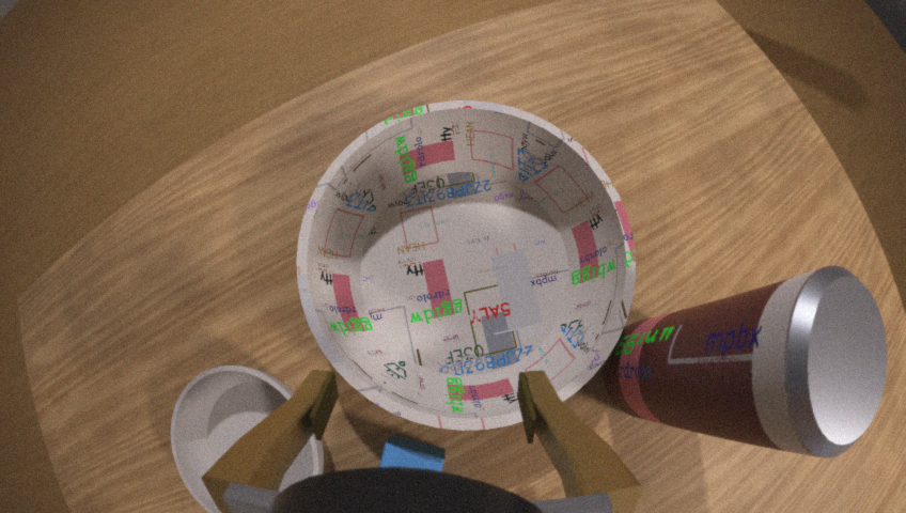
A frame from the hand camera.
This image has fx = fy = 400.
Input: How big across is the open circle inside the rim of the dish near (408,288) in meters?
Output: 0.14
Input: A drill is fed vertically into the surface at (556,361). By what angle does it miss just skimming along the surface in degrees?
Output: 27
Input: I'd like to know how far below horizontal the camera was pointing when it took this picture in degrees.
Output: 75
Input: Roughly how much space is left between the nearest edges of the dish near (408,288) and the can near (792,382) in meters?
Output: 0.01
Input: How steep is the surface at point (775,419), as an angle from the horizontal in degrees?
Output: 90
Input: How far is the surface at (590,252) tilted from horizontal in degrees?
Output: 61
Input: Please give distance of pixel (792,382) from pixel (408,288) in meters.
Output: 0.17
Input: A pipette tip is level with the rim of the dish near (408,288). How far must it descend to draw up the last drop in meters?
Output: 0.04
